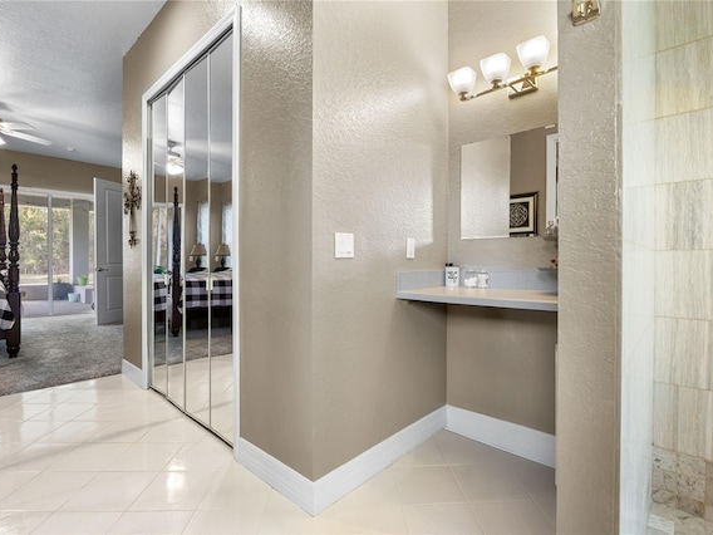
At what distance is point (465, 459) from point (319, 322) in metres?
1.17

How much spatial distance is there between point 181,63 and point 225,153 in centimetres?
93

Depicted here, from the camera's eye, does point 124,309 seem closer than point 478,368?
No

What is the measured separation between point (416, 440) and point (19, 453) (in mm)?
2230

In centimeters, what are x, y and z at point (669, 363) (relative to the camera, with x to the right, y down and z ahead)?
(135, 41, 148)

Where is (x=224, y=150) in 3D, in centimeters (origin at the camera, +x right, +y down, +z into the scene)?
(-78, -69, 208)

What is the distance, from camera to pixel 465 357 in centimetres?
218

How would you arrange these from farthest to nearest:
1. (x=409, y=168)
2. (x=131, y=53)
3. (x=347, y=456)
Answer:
1. (x=131, y=53)
2. (x=409, y=168)
3. (x=347, y=456)

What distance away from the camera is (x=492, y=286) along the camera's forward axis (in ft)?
6.65

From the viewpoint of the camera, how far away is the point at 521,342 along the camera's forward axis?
76.5 inches

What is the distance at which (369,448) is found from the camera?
1.74 metres

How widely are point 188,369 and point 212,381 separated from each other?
358 millimetres

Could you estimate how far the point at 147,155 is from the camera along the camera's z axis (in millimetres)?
2928

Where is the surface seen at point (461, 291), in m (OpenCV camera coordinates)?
(0.57, 0.13, 1.88)

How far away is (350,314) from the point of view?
165 cm

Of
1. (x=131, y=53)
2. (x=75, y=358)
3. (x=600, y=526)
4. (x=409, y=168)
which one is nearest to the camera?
(x=600, y=526)

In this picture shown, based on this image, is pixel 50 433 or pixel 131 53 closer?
pixel 50 433

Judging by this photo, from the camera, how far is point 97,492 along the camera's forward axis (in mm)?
1634

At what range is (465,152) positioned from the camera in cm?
218

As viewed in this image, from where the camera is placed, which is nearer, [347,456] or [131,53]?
[347,456]

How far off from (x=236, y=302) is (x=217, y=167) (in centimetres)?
84

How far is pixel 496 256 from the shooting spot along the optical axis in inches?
80.7

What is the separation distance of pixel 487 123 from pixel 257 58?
4.37 feet
